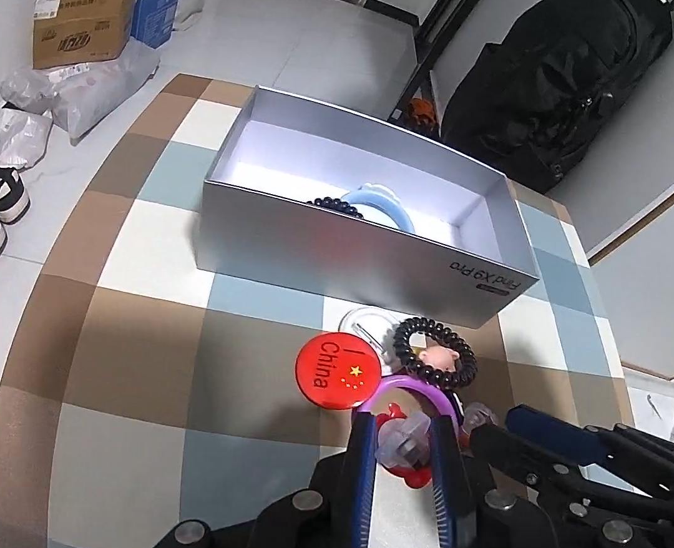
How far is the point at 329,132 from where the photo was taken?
0.783 feet

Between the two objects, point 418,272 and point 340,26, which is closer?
point 418,272

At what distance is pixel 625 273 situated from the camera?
486mm

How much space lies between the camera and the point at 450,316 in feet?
0.755

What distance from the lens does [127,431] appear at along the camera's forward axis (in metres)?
0.143

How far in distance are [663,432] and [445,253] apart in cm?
130.8

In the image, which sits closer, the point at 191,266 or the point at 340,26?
the point at 191,266

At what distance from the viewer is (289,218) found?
17.1cm

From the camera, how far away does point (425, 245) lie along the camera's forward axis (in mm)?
181

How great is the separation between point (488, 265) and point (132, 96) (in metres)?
1.102

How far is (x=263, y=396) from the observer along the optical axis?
174 millimetres

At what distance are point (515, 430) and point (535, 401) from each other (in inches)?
2.58

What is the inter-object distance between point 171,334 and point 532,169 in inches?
20.58

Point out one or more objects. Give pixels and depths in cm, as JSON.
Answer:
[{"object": "grey box", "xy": [352, 248], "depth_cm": 18.6}, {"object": "pink pig", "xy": [436, 352], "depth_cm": 19.4}, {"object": "red China badge", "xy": [337, 373], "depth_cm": 18.4}, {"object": "black backpack", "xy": [564, 77], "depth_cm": 40.1}]

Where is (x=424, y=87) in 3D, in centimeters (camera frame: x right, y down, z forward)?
(30.1, -72.9, 133.2)

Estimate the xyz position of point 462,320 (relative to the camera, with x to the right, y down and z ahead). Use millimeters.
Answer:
(80, 29, 234)

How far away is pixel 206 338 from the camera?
0.597 feet

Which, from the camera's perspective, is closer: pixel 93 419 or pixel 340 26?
pixel 93 419
